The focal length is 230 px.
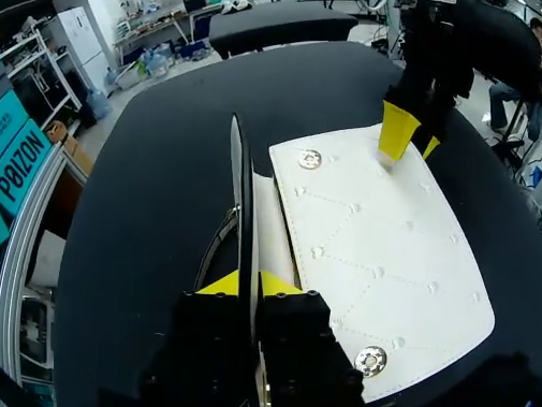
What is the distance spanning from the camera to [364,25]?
116.16 inches

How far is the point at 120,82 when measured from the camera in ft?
9.25

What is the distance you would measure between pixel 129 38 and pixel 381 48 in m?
4.20

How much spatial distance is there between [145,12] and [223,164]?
4.77m

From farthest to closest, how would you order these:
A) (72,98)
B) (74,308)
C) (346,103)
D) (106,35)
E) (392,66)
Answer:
(106,35), (72,98), (392,66), (346,103), (74,308)

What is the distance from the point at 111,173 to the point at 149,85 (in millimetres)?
3364

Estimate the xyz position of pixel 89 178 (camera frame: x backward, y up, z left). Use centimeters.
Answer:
(-33.5, 4.4, 34.9)

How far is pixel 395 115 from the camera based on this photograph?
15.3cm

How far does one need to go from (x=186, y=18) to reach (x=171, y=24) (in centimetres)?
30.0

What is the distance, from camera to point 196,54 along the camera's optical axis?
294.8 cm

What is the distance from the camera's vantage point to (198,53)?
9.679 ft

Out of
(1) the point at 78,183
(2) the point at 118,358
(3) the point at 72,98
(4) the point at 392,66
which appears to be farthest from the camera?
(3) the point at 72,98

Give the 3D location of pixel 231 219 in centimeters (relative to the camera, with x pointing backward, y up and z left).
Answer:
(-24.0, -1.7, 4.2)

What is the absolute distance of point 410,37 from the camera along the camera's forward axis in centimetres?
11.2

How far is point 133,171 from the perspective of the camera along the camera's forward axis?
319 millimetres

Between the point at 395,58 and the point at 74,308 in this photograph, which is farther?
the point at 395,58

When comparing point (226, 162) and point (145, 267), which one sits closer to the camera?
point (145, 267)

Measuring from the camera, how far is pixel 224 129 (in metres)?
0.34

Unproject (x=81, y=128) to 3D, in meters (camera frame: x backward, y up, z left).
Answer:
(-2.491, 1.159, 2.957)

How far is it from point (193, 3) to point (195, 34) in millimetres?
648

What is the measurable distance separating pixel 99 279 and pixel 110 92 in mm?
4330

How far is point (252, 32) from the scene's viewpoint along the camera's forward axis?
0.77 m

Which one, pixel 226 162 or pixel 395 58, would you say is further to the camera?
pixel 395 58
